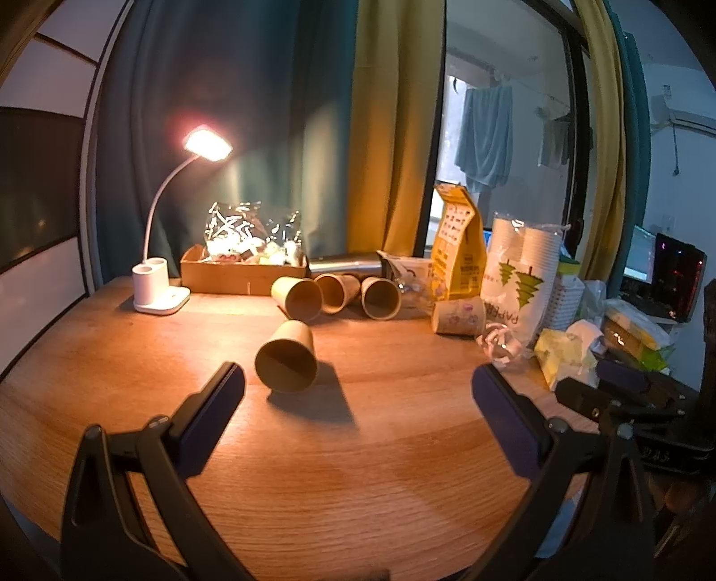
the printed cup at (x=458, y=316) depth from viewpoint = 0.434 metres
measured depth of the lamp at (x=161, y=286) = 0.416 metres
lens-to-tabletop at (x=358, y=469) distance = 0.205 metres
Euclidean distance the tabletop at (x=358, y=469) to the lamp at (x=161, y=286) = 0.449 metres
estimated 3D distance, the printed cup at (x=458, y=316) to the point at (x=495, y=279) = 0.108 metres
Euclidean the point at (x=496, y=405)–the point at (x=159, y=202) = 0.638 metres
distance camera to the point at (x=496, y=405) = 0.087 metres
